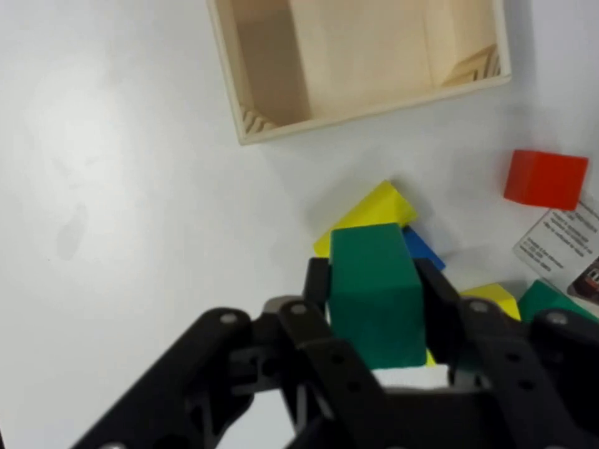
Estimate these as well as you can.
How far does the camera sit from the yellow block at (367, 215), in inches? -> around 10.5 inches
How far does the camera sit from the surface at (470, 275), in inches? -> around 11.7 inches
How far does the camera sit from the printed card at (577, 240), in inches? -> around 11.4 inches
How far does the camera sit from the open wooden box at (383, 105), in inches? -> around 8.6 inches
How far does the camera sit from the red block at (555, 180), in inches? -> around 10.0 inches
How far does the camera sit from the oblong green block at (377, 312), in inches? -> around 5.8 inches
